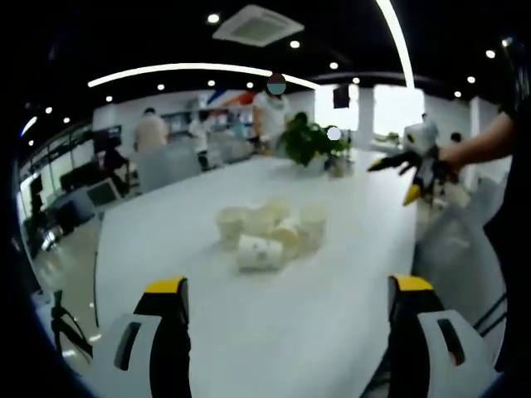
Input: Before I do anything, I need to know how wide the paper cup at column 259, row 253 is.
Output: 6.1 centimeters
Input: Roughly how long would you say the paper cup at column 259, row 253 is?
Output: 8.8 centimeters
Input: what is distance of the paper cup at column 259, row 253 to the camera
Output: 32.4 centimeters
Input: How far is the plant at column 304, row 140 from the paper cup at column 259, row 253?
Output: 64.5 centimeters
